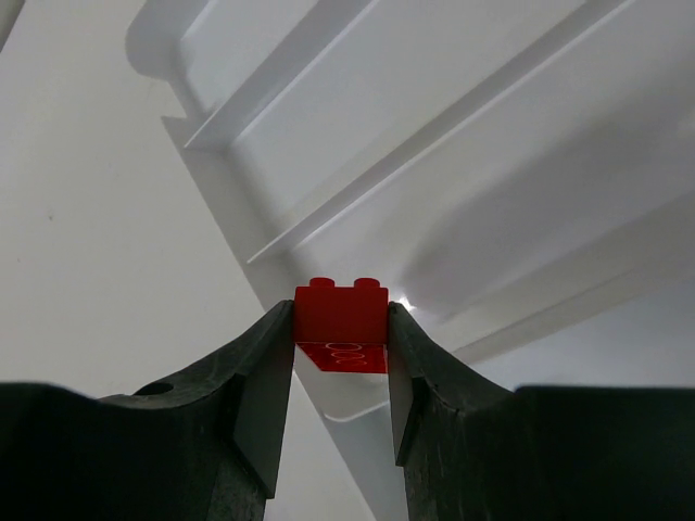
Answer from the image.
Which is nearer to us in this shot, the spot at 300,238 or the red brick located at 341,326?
the red brick located at 341,326
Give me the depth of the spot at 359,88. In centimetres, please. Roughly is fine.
23 cm
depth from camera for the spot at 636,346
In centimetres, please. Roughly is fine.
19 cm
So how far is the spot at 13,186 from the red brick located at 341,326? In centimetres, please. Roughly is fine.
43 cm
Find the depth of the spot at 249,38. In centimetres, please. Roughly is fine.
26 cm
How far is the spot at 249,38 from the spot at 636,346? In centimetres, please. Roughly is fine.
27 cm
